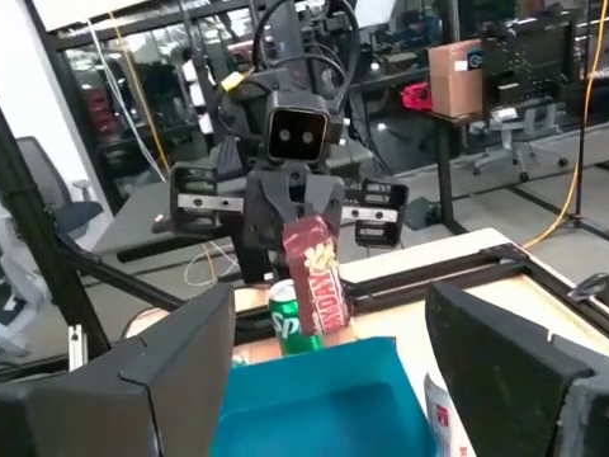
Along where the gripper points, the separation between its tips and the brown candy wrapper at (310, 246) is 11 cm.
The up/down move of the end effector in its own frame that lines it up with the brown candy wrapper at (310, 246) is 3 cm down.
